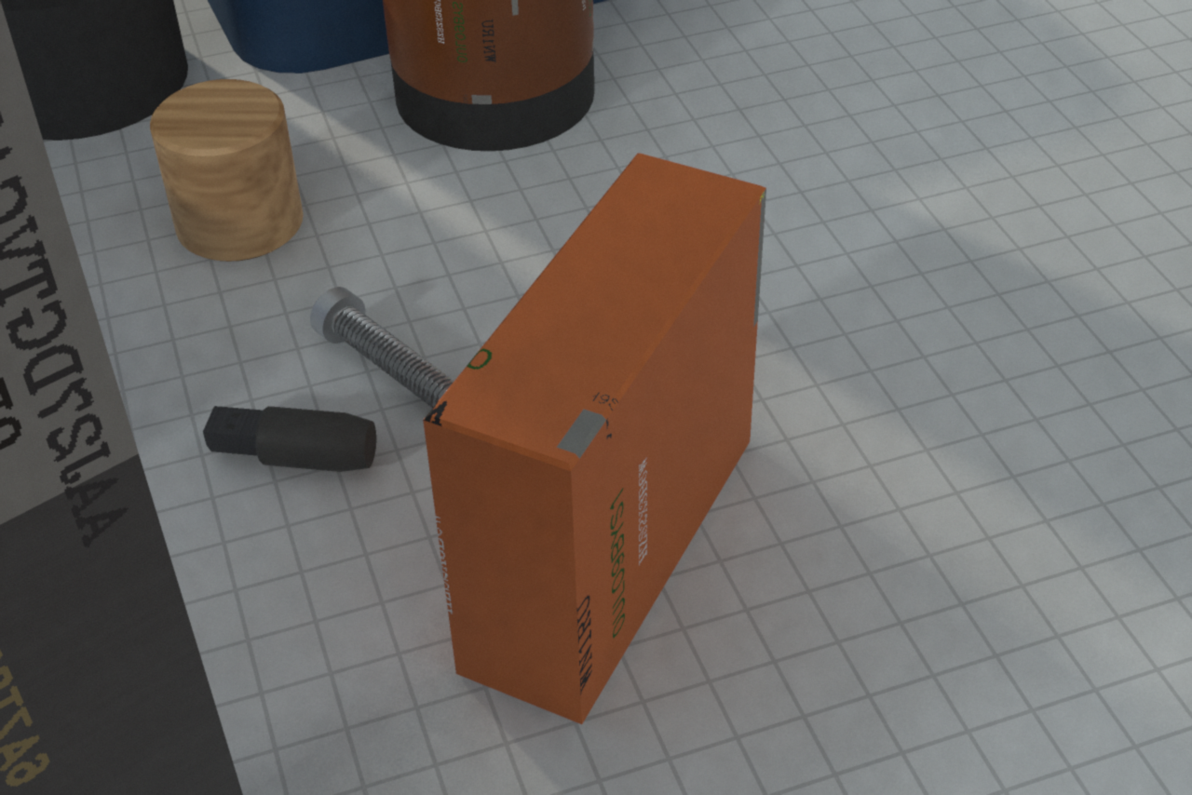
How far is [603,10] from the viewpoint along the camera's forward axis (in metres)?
0.489

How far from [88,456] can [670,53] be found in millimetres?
348

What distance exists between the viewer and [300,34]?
0.459m

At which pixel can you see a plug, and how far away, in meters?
(293,437), 0.345 meters

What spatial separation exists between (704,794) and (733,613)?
42 millimetres

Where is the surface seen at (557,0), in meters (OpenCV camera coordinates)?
(-0.010, -0.101, 0.415)

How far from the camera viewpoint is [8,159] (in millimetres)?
125

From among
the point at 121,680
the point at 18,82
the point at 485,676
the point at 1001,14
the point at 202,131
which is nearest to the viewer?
the point at 18,82

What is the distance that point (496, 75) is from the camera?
1.384ft

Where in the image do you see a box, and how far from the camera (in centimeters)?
(597, 433), 26.3 centimeters

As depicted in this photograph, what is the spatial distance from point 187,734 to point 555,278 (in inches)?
5.19

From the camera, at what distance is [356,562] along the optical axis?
33.5 centimetres

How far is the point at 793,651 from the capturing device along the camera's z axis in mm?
316

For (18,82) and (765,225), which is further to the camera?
(765,225)

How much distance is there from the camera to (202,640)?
1.053 feet

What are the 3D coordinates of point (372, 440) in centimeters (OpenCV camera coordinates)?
(-4.8, 0.9, 35.1)

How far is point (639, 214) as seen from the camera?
302 millimetres

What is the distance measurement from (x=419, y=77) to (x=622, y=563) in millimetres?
182

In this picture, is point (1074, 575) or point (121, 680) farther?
point (1074, 575)
